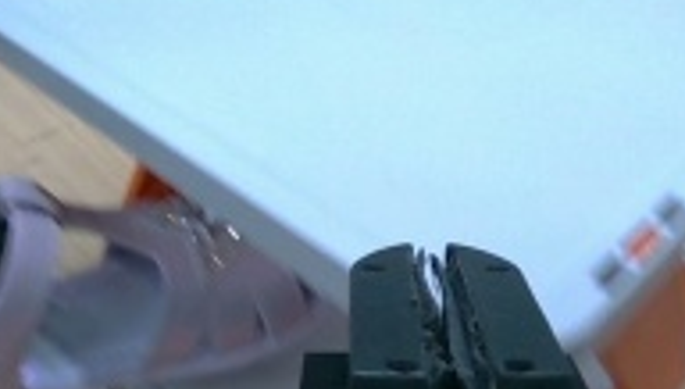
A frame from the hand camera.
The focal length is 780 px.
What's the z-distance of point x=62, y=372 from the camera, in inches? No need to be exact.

10 in

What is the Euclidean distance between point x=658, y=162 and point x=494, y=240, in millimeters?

51 mm

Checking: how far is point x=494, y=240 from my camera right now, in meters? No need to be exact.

0.16 m

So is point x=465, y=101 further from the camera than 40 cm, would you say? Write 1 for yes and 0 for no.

0

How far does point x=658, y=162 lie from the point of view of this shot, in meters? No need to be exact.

0.19 m

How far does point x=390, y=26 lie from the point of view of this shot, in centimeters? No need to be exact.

24 cm

